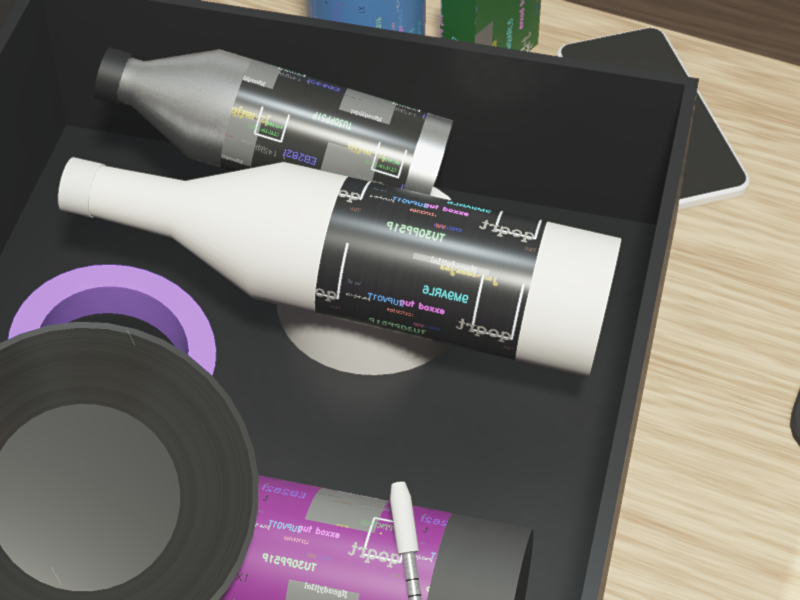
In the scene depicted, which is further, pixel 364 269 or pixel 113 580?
pixel 364 269

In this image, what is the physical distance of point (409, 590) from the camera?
87.9 cm

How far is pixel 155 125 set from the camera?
1061 millimetres

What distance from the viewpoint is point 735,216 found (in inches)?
45.67

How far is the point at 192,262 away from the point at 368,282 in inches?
7.29

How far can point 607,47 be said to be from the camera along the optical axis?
1.249 metres

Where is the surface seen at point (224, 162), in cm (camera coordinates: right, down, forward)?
(-9.8, -7.7, 105.5)

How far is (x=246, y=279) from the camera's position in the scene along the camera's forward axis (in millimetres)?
999

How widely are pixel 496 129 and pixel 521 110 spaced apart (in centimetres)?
2.3

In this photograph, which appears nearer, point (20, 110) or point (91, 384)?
point (91, 384)

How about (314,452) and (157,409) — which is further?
(314,452)

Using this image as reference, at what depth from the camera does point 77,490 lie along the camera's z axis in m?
0.895

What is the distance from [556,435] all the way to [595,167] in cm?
17.7

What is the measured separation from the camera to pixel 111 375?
908 mm

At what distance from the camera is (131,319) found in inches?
43.40

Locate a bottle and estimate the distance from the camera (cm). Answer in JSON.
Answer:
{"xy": [375, 255], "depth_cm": 97.9}

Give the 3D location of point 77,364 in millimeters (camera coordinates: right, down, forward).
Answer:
(-155, 31, 904)

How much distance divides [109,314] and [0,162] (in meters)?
0.111
